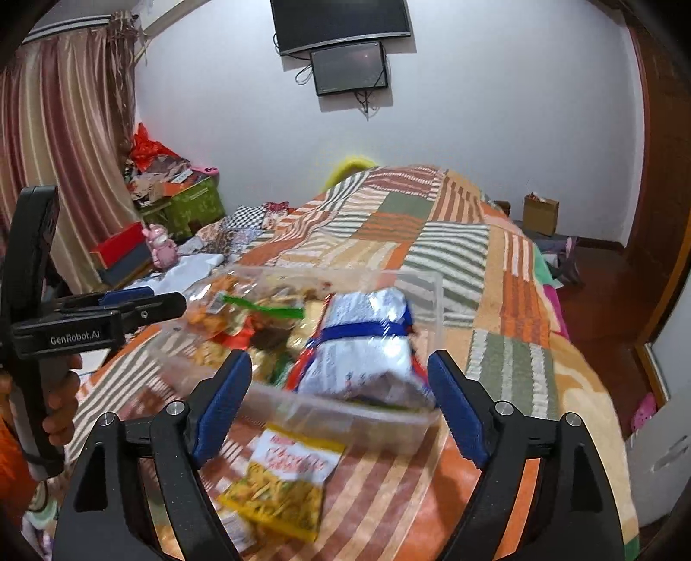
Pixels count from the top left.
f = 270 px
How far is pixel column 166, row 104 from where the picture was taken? 52.5 inches
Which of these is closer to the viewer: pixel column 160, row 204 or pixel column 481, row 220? Pixel column 481, row 220
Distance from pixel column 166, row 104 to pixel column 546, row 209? 101.4 inches
